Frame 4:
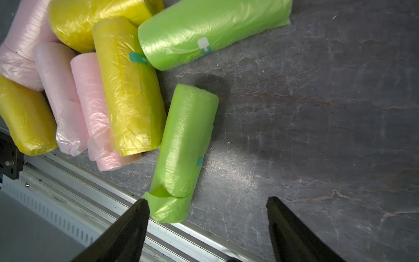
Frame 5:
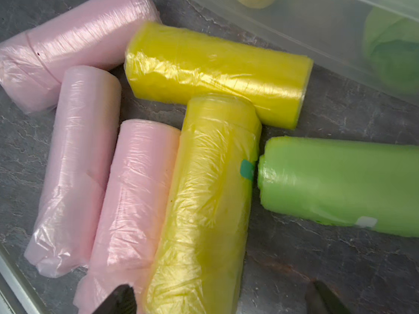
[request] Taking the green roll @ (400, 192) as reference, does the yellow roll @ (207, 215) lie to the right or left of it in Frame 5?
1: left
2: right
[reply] 1
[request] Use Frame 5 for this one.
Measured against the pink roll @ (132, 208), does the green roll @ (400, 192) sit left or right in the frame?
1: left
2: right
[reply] 2
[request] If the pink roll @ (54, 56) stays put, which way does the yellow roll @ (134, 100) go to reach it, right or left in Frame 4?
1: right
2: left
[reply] 2
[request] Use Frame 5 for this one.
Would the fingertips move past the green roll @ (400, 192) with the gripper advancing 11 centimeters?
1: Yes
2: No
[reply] 1
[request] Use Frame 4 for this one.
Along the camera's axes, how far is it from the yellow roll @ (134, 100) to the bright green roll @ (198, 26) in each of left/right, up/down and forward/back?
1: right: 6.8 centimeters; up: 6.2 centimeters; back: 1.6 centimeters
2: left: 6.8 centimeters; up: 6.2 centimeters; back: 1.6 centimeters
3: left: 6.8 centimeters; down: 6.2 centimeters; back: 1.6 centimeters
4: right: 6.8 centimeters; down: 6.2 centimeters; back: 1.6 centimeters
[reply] 1
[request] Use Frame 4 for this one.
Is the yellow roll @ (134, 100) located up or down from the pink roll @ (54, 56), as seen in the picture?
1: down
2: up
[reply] 1
